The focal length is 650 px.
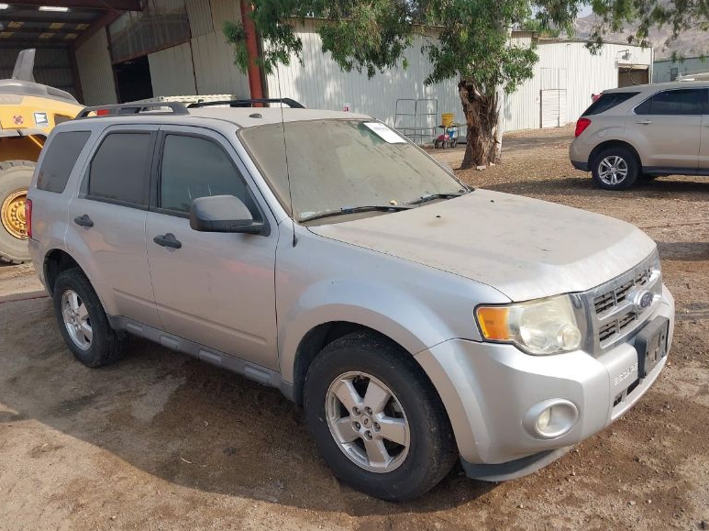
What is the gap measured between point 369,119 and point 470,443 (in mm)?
2467

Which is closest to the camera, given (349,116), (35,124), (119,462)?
(119,462)

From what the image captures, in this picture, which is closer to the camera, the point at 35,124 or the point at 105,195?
the point at 105,195

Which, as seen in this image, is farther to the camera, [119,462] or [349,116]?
[349,116]

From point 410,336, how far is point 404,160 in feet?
5.57

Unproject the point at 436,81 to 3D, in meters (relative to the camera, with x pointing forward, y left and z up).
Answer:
(13.46, -1.68, 3.80)

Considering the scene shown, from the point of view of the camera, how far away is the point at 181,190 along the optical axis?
390 cm

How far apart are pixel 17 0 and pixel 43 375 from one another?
1871 centimetres

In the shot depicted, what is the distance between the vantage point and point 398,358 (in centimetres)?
285

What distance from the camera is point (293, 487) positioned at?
10.7 ft

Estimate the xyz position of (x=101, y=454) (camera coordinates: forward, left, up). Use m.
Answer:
(3.67, 1.44, -1.07)

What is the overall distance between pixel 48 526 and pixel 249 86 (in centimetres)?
1756

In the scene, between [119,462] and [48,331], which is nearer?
[119,462]

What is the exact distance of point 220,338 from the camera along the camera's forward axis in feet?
12.2

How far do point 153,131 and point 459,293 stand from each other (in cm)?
245

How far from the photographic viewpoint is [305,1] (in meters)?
11.5

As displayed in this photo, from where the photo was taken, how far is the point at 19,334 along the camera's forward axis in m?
5.73

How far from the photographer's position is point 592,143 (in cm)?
1083

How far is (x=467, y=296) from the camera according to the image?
2.65 m

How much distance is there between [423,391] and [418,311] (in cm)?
35

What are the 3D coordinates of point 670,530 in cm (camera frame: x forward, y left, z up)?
(281, -136, -114)

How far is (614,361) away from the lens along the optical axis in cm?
282

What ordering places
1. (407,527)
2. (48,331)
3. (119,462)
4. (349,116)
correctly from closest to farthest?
(407,527) → (119,462) → (349,116) → (48,331)
